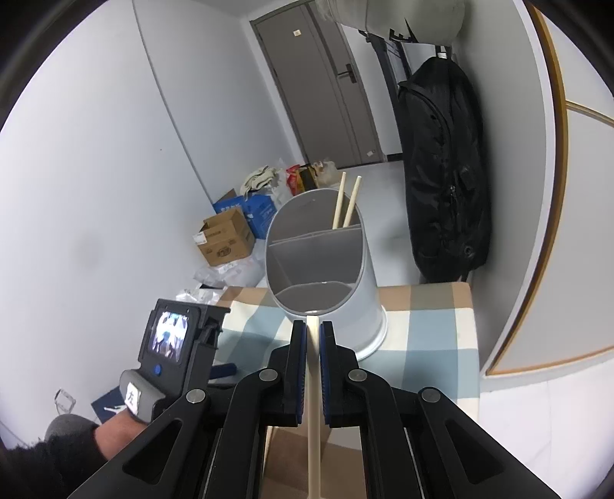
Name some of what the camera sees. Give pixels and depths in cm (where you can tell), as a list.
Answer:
- grey divided utensil holder [326, 269]: 26.0 cm
- black bag [445, 173]: 30.3 cm
- dark sleeve [77, 441]
- single chopstick [313, 384]: 11.2 cm

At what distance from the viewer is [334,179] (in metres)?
1.99

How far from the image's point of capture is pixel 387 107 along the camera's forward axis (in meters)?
1.81

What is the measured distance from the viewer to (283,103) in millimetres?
2031

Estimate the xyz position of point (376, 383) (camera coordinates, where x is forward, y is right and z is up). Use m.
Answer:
(0.075, 0.022, -0.041)

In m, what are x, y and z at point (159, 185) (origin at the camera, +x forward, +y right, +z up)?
(0.991, -0.797, 0.419)

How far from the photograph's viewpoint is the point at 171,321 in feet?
0.62

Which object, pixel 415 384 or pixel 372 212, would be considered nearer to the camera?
pixel 415 384

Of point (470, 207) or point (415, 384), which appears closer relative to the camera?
point (415, 384)

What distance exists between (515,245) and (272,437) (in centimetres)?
41.4

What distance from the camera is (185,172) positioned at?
114.1 cm

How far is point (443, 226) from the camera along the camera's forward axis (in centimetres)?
37.6

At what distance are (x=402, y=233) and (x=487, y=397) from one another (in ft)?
2.91

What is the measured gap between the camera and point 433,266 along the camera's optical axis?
448mm

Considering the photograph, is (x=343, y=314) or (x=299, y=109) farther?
(x=299, y=109)

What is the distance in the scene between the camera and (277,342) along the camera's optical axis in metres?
0.33

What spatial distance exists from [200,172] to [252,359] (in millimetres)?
1321

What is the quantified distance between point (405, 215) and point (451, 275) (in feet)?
3.13
